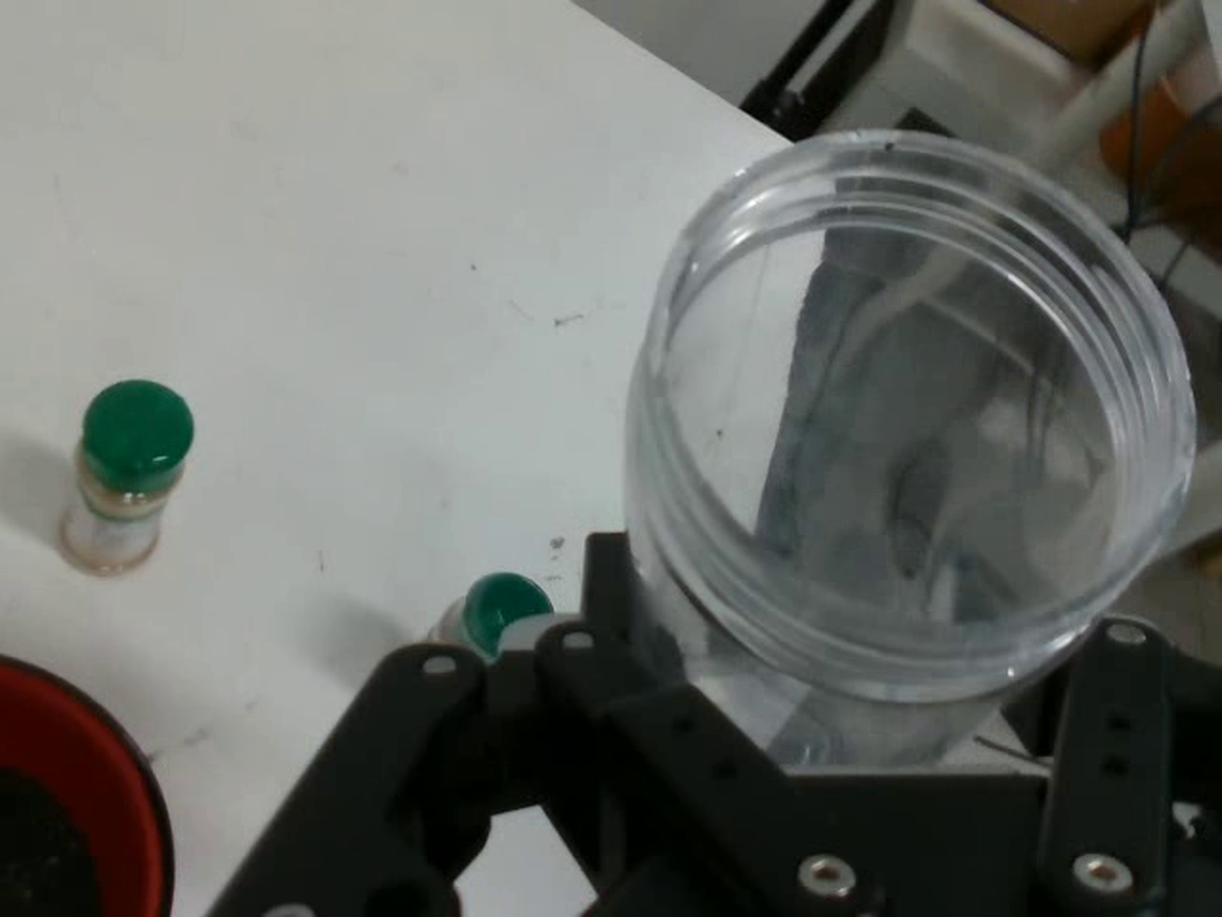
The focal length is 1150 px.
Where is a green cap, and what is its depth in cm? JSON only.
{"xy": [138, 425], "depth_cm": 41.1}
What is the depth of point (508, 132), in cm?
71.1
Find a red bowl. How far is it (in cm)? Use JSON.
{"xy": [62, 740], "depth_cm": 40.3}
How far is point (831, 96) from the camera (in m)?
1.286
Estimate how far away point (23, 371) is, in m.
0.507
